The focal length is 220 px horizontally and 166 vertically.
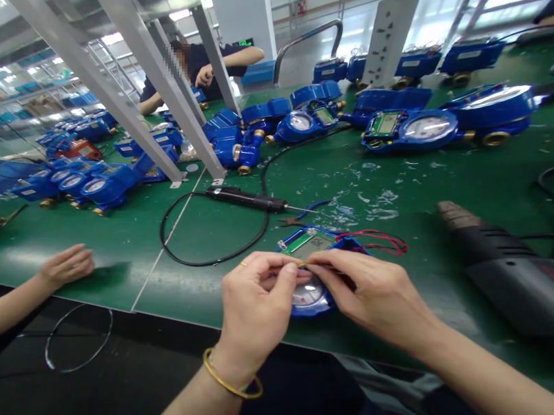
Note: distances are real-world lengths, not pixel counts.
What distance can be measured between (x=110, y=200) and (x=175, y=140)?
325 millimetres

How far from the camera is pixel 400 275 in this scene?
212mm

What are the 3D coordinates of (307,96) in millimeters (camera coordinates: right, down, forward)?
(80, -434, 652)

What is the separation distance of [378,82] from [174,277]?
2.179 ft

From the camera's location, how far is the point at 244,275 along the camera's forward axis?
0.202m

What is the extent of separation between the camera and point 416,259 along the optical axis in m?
0.381

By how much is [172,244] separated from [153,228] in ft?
0.282

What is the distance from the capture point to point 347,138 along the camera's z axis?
671mm

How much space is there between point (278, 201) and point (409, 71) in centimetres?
75.8

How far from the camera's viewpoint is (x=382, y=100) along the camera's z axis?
22.71 inches

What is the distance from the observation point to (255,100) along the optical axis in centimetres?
134.4

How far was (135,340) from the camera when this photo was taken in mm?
883

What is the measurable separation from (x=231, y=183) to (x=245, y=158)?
92 millimetres

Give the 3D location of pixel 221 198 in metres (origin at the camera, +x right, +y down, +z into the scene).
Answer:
(-0.132, -0.030, 0.491)

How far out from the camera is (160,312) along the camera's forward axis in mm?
338

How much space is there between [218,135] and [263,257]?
0.511 metres

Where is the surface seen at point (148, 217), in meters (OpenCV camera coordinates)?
(-0.323, 0.035, 0.491)

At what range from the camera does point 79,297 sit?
0.366 meters
